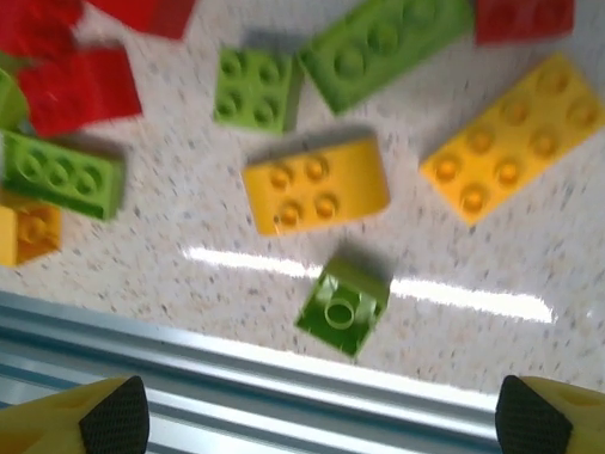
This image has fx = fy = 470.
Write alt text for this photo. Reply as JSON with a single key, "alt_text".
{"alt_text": "Colourful toy building bricks scattered on a speckled surface, seen from above by a gripper camera"}
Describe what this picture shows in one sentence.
Red, green and yellow toy building bricks are scattered on a pale speckled surface beside a metal rail, with two gripper fingers showing at the bottom corners.
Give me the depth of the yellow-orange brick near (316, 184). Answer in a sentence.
The camera is 19.4 cm from the yellow-orange brick near (316, 184).
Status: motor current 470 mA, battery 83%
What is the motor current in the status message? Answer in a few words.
470 mA
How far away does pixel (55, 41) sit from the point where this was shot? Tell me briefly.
Roughly 21.6 cm.
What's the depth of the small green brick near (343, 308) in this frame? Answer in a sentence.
It's about 20.6 cm away.
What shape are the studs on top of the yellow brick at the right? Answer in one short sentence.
The studs are round.
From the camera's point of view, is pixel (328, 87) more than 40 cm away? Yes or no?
No
